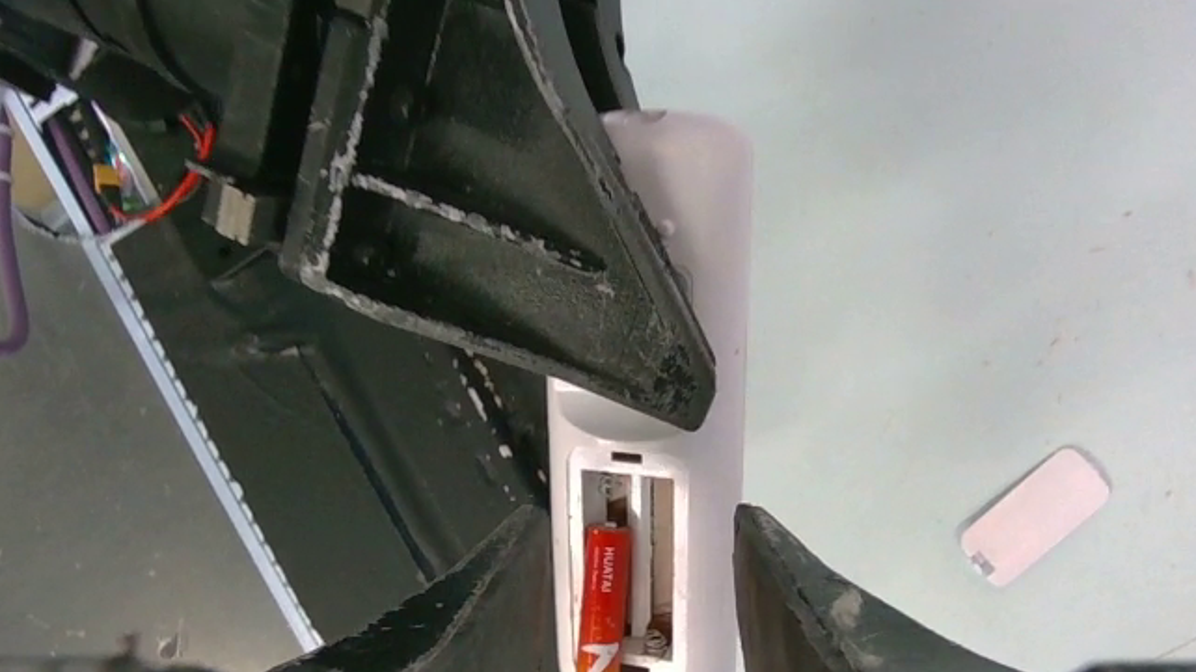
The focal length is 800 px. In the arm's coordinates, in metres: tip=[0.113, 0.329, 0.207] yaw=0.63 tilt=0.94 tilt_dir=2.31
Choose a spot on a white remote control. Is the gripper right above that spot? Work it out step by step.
White remote control: pixel (690, 259)
Where the gripper would land: (660, 512)
Error right in the image ≈ 0.009 m
Error up in the image ≈ 0.050 m
Image right, in the arm's axes = (cos(yaw), sin(yaw)) = (cos(0.63), sin(0.63)) = (0.808, 0.589)
Image up, in the arm's axes = (-sin(yaw), cos(yaw)) = (-0.589, 0.808)
Move = error right · image right + error up · image up = 0.009 · (0.808, 0.589) + 0.050 · (-0.589, 0.808) = (-0.022, 0.046) m
New position = tip + move = (0.113, 0.329) + (-0.022, 0.046) = (0.091, 0.375) m
Length of the move = √((-0.022)² + 0.046²) = 0.051 m
Lined up (within 0.02 m)? 0.051 ≥ 0.02, so no
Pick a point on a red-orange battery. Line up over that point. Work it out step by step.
Red-orange battery: pixel (602, 618)
Where the gripper would land: (660, 512)
Error right in the image ≈ -0.013 m
Error up in the image ≈ -0.025 m
Image right, in the arm's axes = (cos(yaw), sin(yaw)) = (cos(0.63), sin(0.63)) = (0.808, 0.589)
Image up, in the arm's axes = (-sin(yaw), cos(yaw)) = (-0.589, 0.808)
Move = error right · image right + error up · image up = -0.013 · (0.808, 0.589) + (-0.025) · (-0.589, 0.808) = (0.004, -0.028) m
New position = tip + move = (0.113, 0.329) + (0.004, -0.028) = (0.117, 0.301) m
Length of the move = √(0.004² + (-0.028)²) = 0.028 m
Lined up to begin with (within 0.02 m)? 0.028 ≥ 0.02, so no
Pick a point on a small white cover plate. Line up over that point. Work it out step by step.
Small white cover plate: pixel (1032, 516)
Where the gripper would land: (660, 512)
Error right in the image ≈ 0.130 m
Error up in the image ≈ -0.010 m
Image right, in the arm's axes = (cos(yaw), sin(yaw)) = (cos(0.63), sin(0.63)) = (0.808, 0.589)
Image up, in the arm's axes = (-sin(yaw), cos(yaw)) = (-0.589, 0.808)
Move = error right · image right + error up · image up = 0.130 · (0.808, 0.589) + (-0.010) · (-0.589, 0.808) = (0.111, 0.068) m
New position = tip + move = (0.113, 0.329) + (0.111, 0.068) = (0.224, 0.397) m
Length of the move = √(0.111² + 0.068²) = 0.130 m
Lined up to begin with (within 0.02 m)? 0.130 ≥ 0.02, so no
